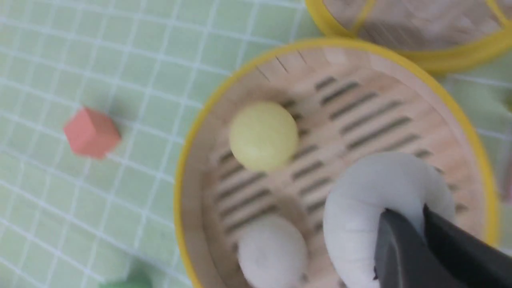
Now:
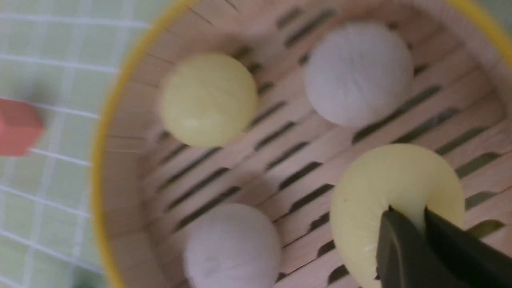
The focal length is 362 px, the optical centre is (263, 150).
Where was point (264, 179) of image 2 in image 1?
[297, 203]
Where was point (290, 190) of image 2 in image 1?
[316, 213]
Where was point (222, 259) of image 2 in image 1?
[263, 258]
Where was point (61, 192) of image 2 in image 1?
[129, 192]
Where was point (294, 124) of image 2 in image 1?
[322, 164]
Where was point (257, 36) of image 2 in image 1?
[302, 93]
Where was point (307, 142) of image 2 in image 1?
[333, 178]
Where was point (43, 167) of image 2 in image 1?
[116, 170]
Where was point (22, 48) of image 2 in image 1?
[107, 72]
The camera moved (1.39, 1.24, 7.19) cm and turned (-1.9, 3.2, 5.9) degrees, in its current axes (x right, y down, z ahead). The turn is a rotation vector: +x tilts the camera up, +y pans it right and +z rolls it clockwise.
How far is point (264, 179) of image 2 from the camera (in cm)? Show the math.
In image 1: (297, 203)
Lens distortion: small
With the camera's turn undone = (297, 203) rotated by (1.9, -3.2, -5.9) degrees = (281, 188)
Parallax in x = 281 - 264 = 17 px
Pixels from centre = 281 - 263 = 18 px
Depth = (focal length × move right - pixels from centre × move ahead) / parallax = (362 × 1.39 - 18 × 7.19) / 17 = (503.18 - 129.42) / 17 = 373.76 / 17 = 22.0 cm
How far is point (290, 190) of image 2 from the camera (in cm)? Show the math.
In image 1: (316, 213)
Lens distortion: small
With the camera's turn undone = (316, 213) rotated by (1.9, -3.2, -5.9) degrees = (301, 196)
Parallax in x = 301 - 290 = 11 px
Pixels from centre = 301 - 263 = 38 px
Depth = (focal length × move right - pixels from centre × move ahead) / parallax = (362 × 1.39 - 38 × 7.19) / 11 = (503.18 - 273.22) / 11 = 229.96 / 11 = 20.9 cm
